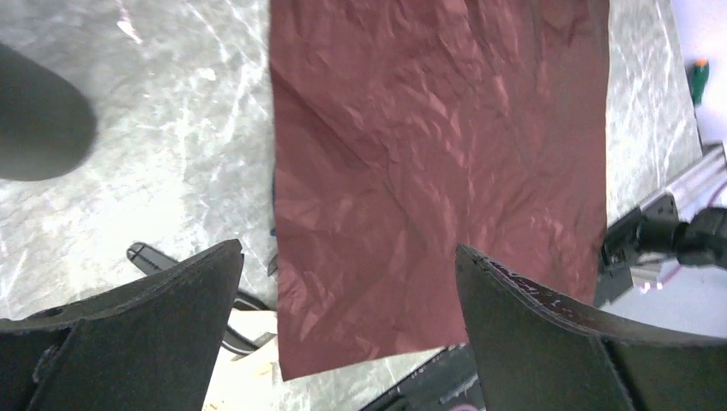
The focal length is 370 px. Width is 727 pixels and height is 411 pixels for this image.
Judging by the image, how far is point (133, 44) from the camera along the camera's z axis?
0.352 m

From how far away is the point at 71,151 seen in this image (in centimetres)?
31.0

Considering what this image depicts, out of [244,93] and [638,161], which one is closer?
[244,93]

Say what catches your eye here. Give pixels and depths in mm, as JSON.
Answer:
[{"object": "vase", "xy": [38, 120], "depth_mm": 249}]

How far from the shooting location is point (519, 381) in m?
0.089

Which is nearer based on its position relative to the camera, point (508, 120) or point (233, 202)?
point (233, 202)

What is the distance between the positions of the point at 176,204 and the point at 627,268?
0.712 meters

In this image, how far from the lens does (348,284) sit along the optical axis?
0.431 meters

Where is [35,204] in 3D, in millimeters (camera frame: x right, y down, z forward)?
(-296, -3, 332)

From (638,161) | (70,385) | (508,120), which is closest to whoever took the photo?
(70,385)

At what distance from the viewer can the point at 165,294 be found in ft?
0.303

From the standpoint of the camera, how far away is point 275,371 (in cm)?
42.3

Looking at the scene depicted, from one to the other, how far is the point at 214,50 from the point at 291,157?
135 mm

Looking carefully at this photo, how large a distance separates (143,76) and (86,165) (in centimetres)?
10.1

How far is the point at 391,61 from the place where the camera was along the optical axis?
0.451 metres

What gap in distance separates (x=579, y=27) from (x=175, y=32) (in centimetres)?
56.6

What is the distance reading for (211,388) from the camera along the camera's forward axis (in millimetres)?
390

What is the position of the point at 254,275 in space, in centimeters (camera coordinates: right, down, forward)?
(-12.0, 7.5, 40.8)
